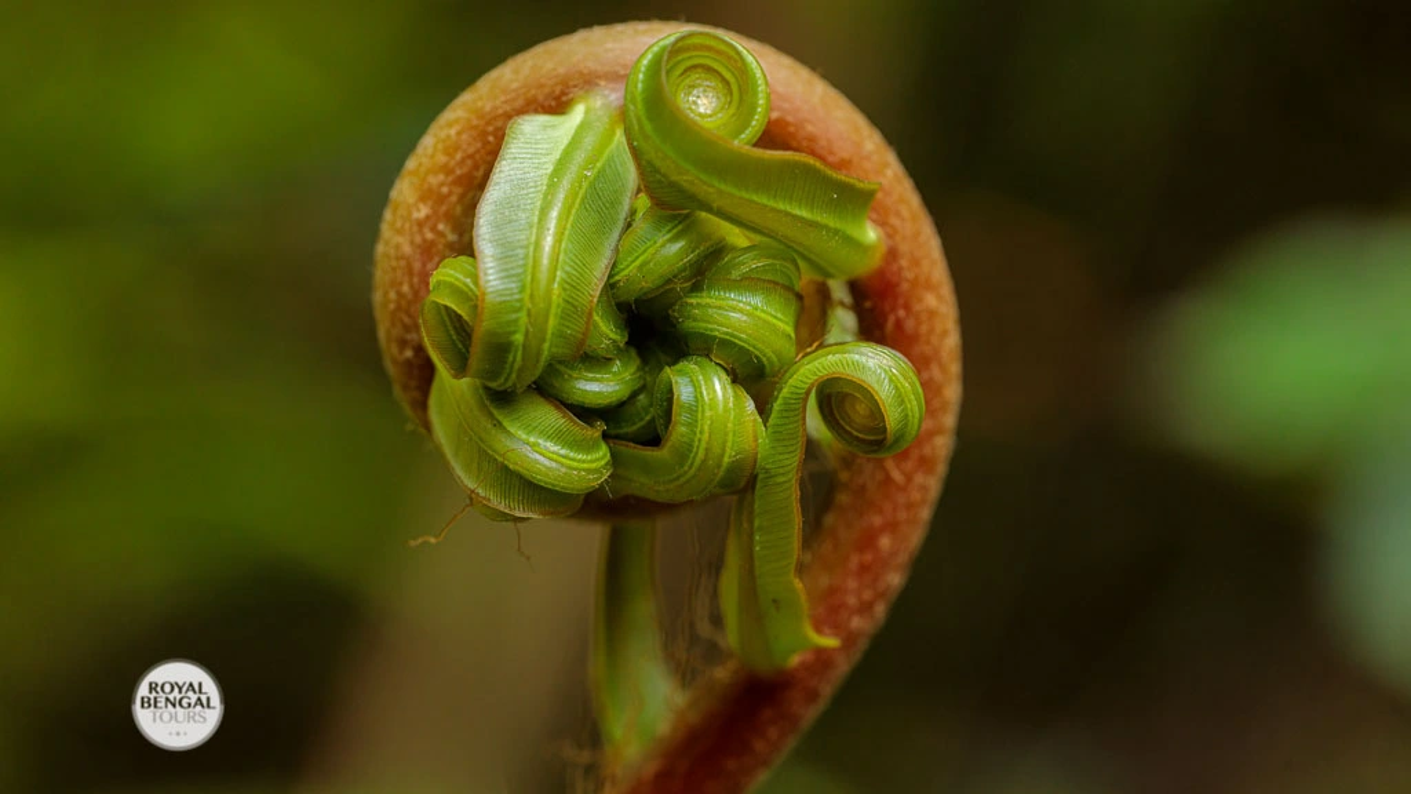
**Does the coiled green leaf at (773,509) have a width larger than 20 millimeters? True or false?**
False

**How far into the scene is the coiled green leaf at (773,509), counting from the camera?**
Roughly 4.6 inches

